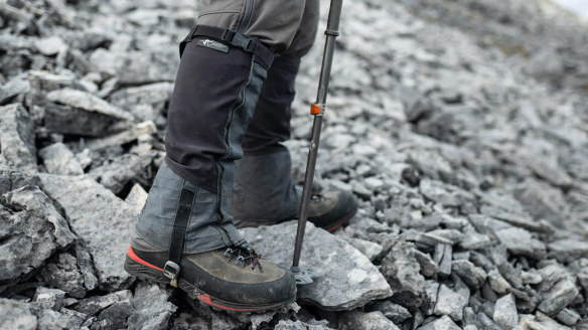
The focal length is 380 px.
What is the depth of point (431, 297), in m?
2.219
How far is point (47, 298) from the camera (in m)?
1.697
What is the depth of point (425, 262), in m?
2.389
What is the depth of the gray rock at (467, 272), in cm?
247.3
